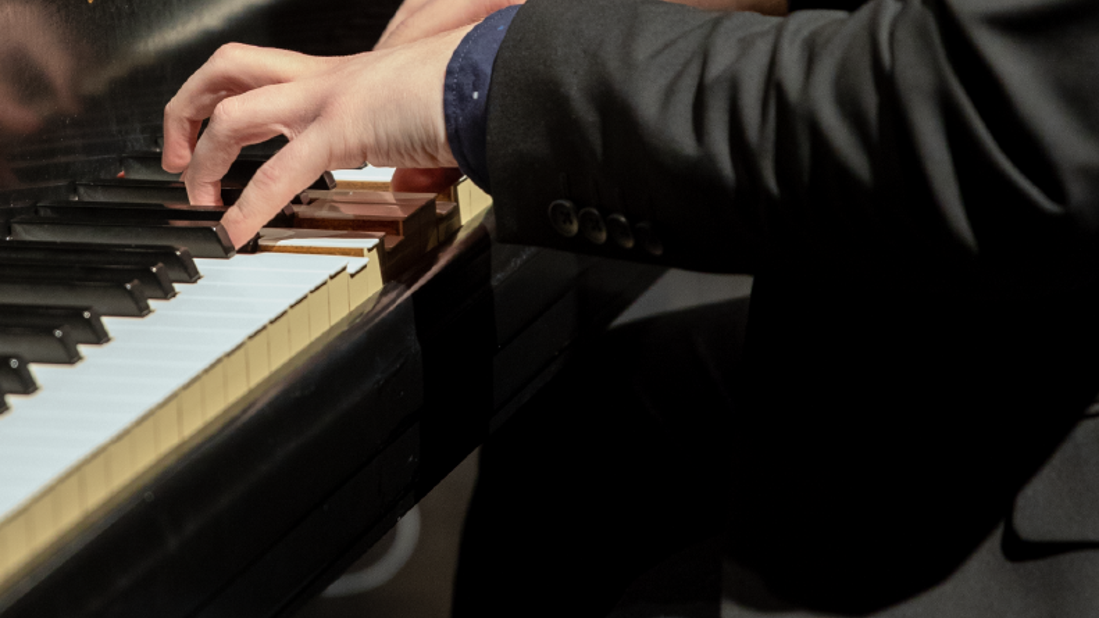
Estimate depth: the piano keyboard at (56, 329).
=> 950 mm
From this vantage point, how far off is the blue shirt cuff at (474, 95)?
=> 959 mm
